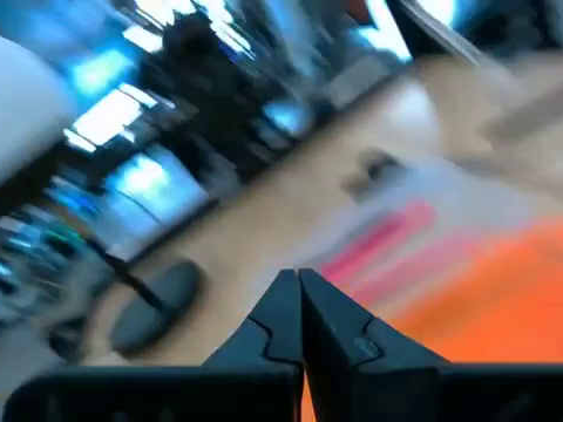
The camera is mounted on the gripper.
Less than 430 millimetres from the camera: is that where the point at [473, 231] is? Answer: Yes
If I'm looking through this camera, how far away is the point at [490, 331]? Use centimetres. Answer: 24.2
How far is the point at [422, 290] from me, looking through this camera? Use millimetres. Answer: 295
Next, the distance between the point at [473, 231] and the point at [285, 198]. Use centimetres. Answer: 28.9
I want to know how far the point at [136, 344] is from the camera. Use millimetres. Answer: 435
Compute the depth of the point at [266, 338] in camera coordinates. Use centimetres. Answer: 6.6
